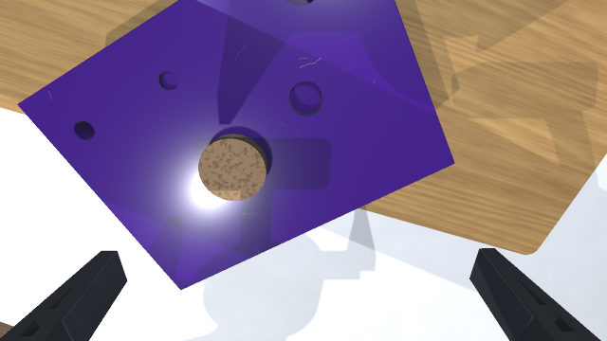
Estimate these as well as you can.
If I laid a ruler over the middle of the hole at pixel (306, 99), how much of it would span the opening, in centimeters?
1.6

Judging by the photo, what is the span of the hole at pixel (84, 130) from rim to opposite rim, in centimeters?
0.9

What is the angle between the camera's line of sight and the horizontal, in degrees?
68

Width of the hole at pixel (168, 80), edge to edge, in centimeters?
0.8

